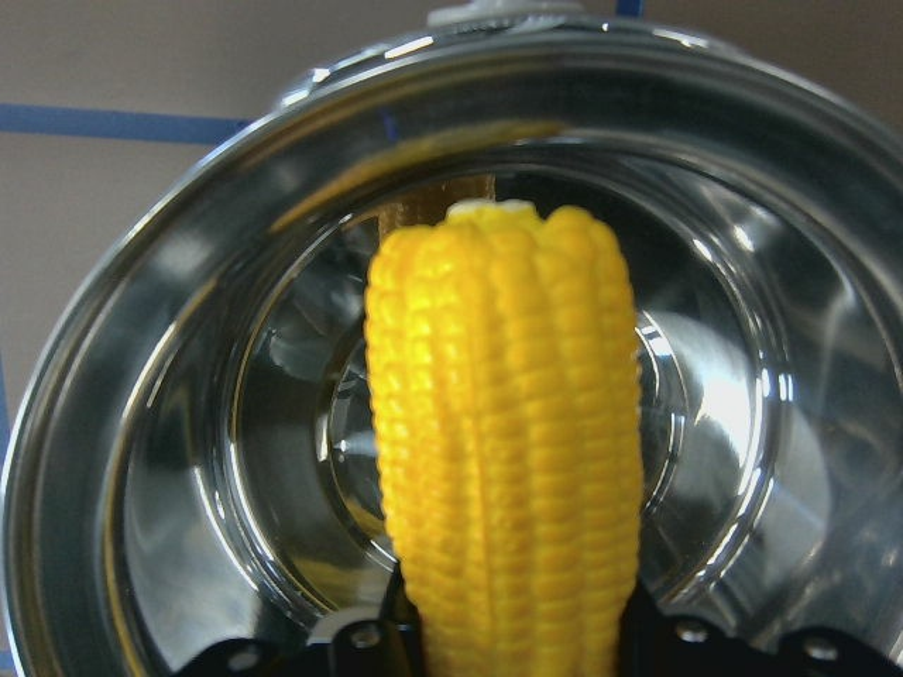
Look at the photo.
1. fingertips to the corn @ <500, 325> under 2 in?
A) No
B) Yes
A
